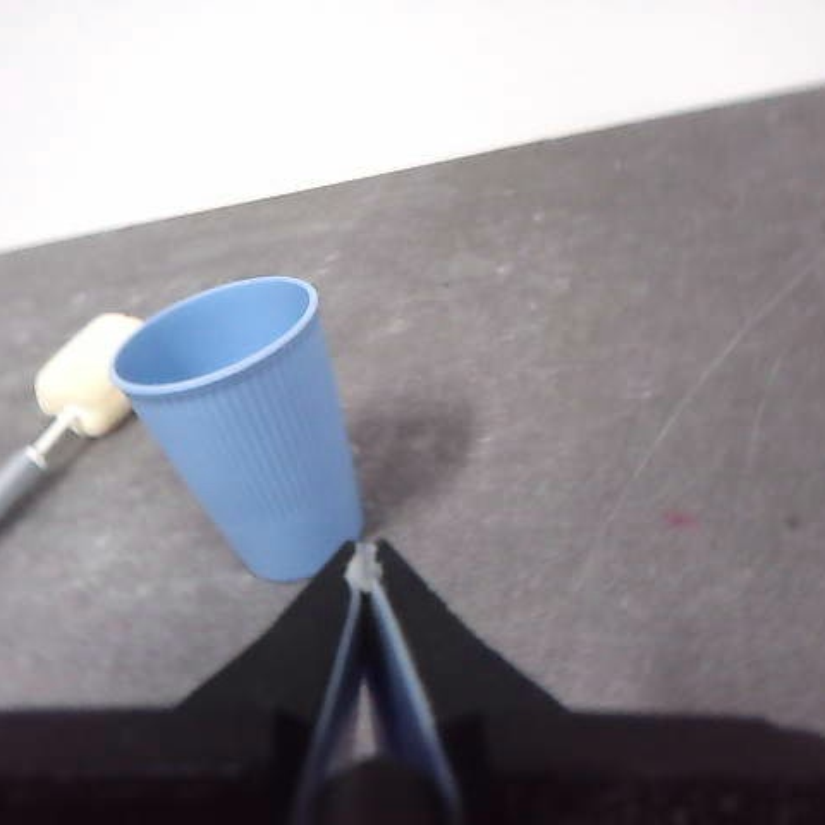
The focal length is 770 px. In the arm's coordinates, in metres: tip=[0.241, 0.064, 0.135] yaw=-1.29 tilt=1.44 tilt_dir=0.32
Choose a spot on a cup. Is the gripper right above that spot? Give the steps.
Cup: pixel (244, 420)
Spot straight below the gripper: below the image
Error right in the image ≈ -0.052 m
Error up in the image ≈ 0.127 m
Image right, in the arm's axes = (cos(yaw), sin(yaw)) = (cos(-1.29), sin(-1.29)) = (0.277, -0.961)
Image up, in the arm's axes = (-sin(yaw), cos(yaw)) = (0.961, 0.277)
Move = error right × image right + error up × image up = -0.052 × (0.277, -0.961) + 0.127 × (0.961, 0.277) = (0.108, 0.085) m
Goal = tip + move = (0.241, 0.064) + (0.108, 0.085) = (0.349, 0.149) m
Distance to move = √(0.108² + 0.085²) = 0.137 m
Lined up (within 0.02 m)? 0.137 ≥ 0.02, so no
